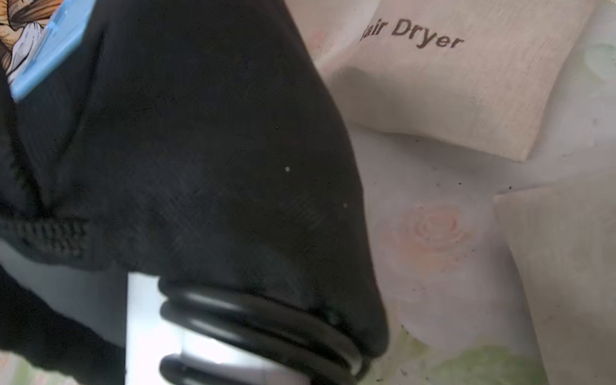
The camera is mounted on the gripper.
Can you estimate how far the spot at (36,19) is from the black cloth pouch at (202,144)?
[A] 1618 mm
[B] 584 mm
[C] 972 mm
[B]
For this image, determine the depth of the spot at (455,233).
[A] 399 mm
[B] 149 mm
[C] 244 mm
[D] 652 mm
[C]
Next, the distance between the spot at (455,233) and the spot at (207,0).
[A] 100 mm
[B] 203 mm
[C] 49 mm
[B]
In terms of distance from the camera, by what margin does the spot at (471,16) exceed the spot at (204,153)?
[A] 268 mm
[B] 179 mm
[B]
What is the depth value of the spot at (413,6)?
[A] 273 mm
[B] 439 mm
[A]
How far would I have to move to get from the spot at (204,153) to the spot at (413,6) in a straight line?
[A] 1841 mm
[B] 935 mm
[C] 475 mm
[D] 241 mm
[D]
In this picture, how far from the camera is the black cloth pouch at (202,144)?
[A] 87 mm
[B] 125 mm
[A]
